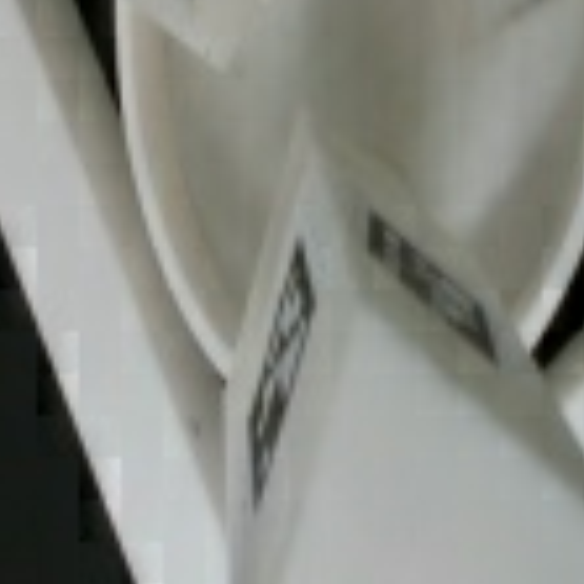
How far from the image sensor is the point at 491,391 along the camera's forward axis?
0.303 ft

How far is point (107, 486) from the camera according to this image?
17.4 centimetres

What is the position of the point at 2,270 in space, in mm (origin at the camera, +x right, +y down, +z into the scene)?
(-73, -3, 211)

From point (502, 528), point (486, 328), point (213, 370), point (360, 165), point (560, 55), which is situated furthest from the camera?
point (213, 370)

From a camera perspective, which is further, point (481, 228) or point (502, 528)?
point (481, 228)

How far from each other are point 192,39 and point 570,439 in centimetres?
8.0

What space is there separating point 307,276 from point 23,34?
89 mm

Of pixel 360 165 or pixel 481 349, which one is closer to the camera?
pixel 481 349

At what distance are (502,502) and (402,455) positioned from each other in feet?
0.034

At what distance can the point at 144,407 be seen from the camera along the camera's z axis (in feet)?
0.566

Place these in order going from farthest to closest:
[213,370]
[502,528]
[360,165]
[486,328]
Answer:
[213,370] → [360,165] → [486,328] → [502,528]

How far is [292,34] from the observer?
18.0 cm

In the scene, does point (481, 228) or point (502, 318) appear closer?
point (502, 318)

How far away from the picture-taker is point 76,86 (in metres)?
0.178

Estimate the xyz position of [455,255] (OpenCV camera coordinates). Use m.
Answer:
(0.027, -0.003, 0.136)

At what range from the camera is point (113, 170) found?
0.581ft

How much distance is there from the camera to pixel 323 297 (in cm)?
10.0

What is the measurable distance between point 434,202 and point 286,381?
0.077 meters

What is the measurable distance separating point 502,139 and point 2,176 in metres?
0.104

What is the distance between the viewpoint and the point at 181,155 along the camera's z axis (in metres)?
0.181

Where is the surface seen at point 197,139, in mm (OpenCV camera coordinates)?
(-21, -19, 181)

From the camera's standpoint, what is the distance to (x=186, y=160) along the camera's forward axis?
0.594 ft

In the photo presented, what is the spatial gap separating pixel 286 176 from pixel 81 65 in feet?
0.211
